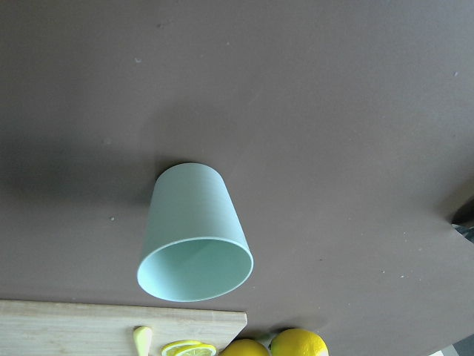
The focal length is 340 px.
Input: the green cup at 196,257 how wide
In inches, please. Format: JSON
Output: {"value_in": 2.6}
Input: I want to know how far the green cup at 196,257 is from the camera. In inches, please. Format: JSON
Output: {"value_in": 10.8}
Input: Longest visible extent of the green cup at 196,257 (inches)? Format: JSON
Output: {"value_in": 3.9}
